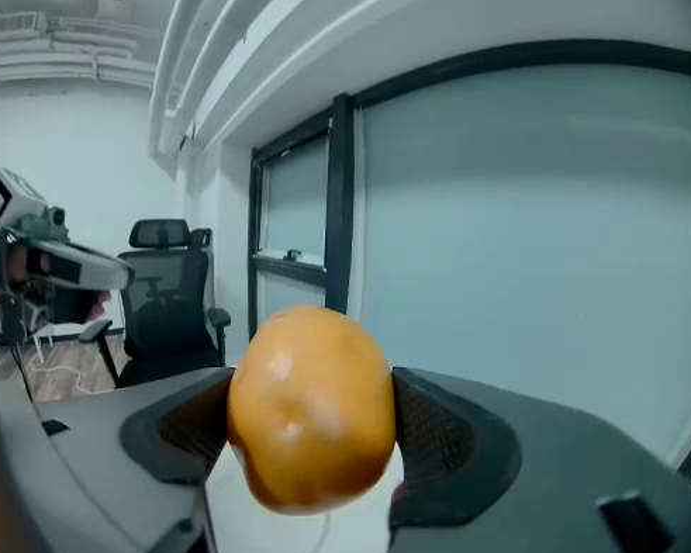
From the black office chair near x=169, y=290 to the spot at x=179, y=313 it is 138 millimetres.
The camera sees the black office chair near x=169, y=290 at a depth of 924 millimetres.
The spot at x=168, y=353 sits 909 millimetres from the camera.
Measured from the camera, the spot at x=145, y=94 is 1240 millimetres away.
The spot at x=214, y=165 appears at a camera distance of 1350 millimetres.
